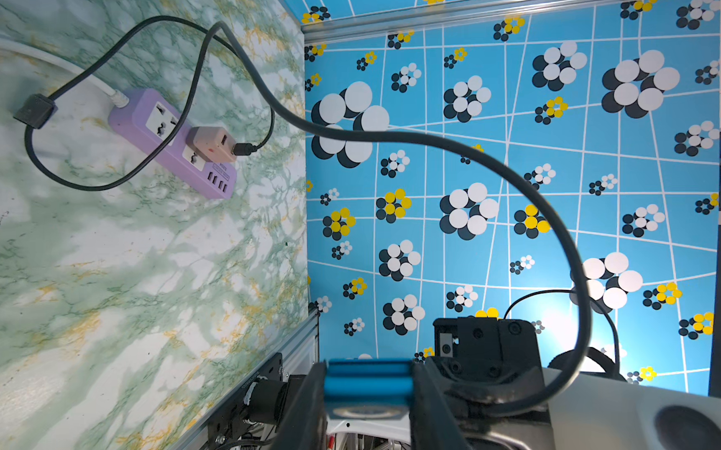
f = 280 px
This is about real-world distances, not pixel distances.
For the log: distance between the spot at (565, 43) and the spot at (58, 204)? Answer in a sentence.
The estimated distance from the spot at (58, 204) to the spot at (565, 43) is 37.2 inches.

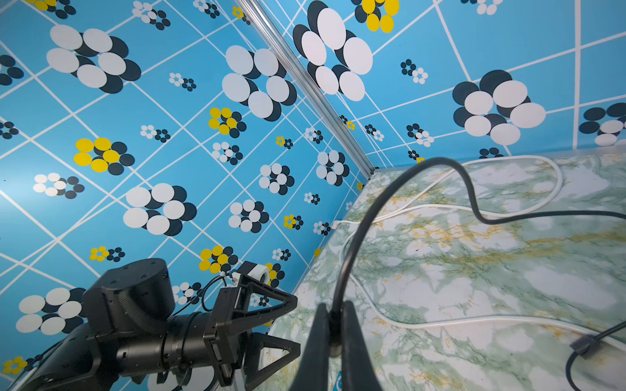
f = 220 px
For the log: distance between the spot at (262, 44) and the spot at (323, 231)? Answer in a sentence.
The estimated distance from the spot at (323, 231) to the spot at (262, 44) is 24.5 inches.

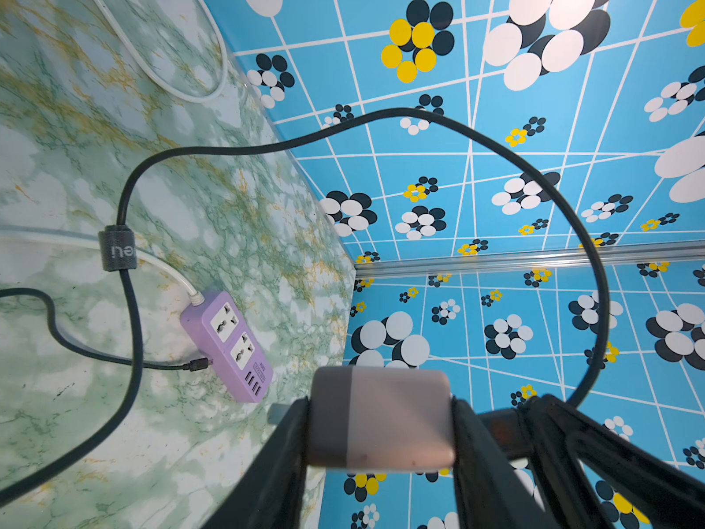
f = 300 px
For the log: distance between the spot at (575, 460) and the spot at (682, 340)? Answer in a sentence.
The estimated distance from the spot at (682, 340) to the spot at (575, 460) is 32.9 inches.

